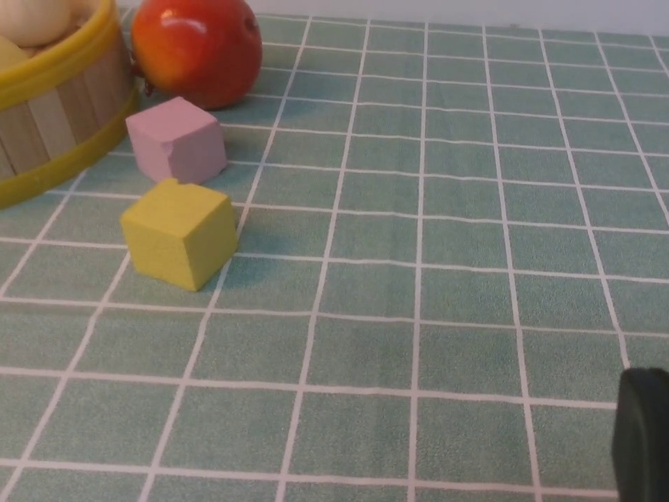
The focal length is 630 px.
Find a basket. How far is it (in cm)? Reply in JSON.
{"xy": [47, 110], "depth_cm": 34.6}
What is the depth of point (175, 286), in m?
0.321
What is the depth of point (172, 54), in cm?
38.6
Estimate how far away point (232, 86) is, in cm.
41.6
